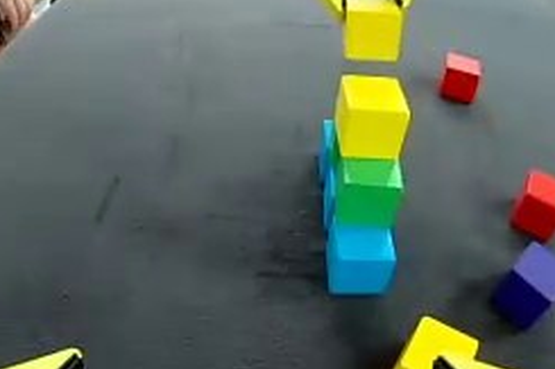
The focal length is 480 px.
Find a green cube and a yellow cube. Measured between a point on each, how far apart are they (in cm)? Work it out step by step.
Green cube: at (365, 184), depth: about 22.3 cm
Yellow cube: at (372, 116), depth: about 21.9 cm
Gap in the image plane: about 3.2 cm
Depth gap = 22.3 - 21.9 = 0.4 cm
Total distance = sqrt(gap in the image plane^2 + depth gap^2) = sqrt(3.2^2 + 0.4^2) = 3.2 cm
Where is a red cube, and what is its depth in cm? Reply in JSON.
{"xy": [542, 207], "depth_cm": 26.4}
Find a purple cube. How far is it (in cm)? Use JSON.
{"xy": [533, 286], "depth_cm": 21.6}
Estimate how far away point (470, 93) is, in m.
0.38
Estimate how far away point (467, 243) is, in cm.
27.5
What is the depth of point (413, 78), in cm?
40.8
